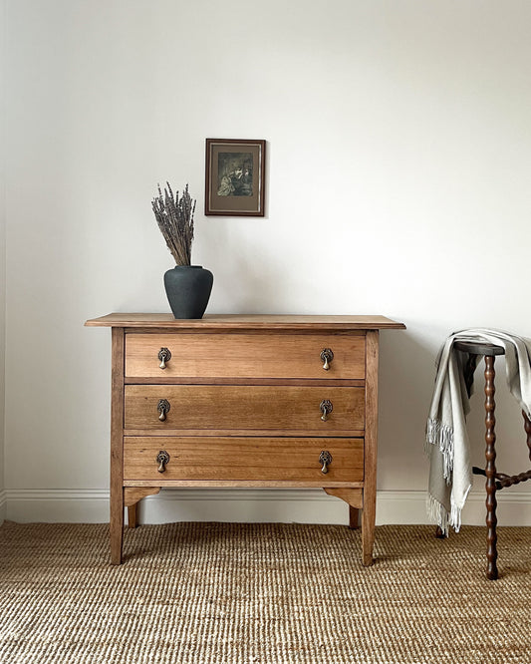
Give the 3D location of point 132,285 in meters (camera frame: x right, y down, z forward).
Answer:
(-0.58, -0.20, 2.84)

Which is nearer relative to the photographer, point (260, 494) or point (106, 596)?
point (106, 596)

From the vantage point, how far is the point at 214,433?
241 centimetres

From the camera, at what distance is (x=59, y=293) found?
282cm

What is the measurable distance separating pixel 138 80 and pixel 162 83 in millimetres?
102

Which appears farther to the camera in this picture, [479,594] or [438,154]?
[438,154]

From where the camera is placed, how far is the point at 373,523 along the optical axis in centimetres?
245

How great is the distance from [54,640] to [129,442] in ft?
2.34

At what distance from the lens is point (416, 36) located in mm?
2807

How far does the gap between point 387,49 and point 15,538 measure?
2587 millimetres

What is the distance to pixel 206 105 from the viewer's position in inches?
110

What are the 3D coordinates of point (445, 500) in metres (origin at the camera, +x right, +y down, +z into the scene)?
(0.72, 0.67, 2.58)

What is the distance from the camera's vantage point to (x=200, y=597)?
2186mm

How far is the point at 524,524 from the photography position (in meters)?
2.93

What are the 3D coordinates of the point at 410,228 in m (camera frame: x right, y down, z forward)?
(0.64, -0.45, 2.86)

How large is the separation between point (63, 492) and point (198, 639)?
1188mm

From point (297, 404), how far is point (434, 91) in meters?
1.51

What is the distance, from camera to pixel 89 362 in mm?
2852

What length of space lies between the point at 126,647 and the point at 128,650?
18 mm

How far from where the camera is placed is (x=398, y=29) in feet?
9.19

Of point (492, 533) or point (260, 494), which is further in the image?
point (260, 494)
